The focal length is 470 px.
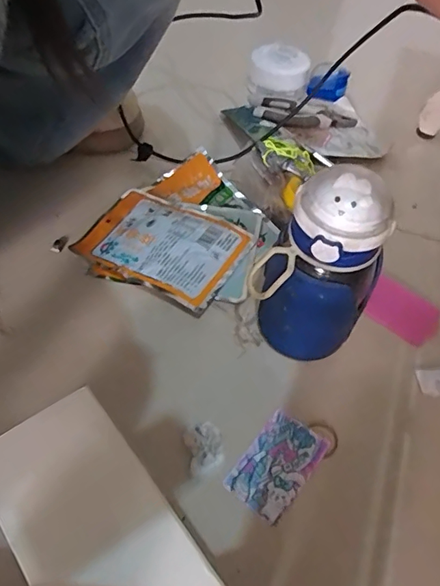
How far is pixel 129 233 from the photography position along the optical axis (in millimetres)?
526

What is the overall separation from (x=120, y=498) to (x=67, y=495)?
0.098ft

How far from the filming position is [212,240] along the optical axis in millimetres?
511

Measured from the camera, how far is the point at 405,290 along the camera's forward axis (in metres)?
0.52

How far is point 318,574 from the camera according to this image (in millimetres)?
349

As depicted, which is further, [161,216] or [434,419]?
[161,216]

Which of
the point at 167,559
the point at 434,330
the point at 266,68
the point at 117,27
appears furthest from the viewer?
the point at 266,68

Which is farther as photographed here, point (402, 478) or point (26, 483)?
point (402, 478)

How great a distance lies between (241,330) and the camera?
1.557 ft

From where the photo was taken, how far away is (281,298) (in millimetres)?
397

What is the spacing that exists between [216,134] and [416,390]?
44.3cm

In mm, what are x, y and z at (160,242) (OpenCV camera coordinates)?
(-64, -55, 507)

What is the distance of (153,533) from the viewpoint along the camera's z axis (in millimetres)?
270

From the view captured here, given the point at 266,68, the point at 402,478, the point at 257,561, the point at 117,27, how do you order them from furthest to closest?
1. the point at 266,68
2. the point at 402,478
3. the point at 257,561
4. the point at 117,27

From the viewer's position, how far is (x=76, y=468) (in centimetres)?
28.4

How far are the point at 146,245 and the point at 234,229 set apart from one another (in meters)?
0.10

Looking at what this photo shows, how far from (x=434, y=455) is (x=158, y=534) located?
0.27 m

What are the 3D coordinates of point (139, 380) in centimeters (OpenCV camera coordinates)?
(-7.5, 8.2, 43.9)

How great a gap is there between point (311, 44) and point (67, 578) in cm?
73.1

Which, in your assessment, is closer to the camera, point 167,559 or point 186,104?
point 167,559

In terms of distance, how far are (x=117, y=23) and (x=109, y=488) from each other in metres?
0.29

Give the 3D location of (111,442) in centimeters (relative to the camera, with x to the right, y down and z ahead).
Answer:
(-7.0, 9.6, 30.3)

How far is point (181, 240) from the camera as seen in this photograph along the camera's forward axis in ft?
1.66
